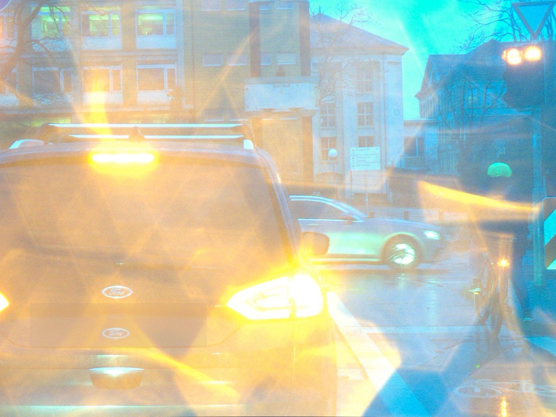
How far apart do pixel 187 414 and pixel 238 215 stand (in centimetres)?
86

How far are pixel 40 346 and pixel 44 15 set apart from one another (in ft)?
27.9

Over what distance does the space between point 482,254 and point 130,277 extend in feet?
27.2

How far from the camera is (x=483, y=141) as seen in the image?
12544 millimetres

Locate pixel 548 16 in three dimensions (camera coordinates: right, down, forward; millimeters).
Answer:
(3499, -2460, 15422)

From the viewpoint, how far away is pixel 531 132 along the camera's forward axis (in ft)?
41.0

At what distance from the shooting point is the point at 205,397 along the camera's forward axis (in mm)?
4697

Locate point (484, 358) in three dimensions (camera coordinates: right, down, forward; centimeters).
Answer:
(215, 155, 1246)

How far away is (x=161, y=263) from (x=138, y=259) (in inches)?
4.5

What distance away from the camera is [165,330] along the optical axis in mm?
4723

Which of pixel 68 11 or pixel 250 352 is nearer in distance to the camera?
pixel 250 352

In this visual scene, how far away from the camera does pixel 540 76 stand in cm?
1243

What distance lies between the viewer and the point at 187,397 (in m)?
4.69

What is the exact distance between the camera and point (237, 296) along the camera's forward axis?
4765mm

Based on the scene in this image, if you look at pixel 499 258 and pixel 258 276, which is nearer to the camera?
pixel 258 276

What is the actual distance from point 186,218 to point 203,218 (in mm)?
87

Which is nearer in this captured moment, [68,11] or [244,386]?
[244,386]

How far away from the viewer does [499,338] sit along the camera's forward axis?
12465 millimetres

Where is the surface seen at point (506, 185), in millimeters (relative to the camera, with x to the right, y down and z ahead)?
(2393, -235, 12478)

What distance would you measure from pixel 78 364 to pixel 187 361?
1.42 feet

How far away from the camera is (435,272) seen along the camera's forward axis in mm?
12566
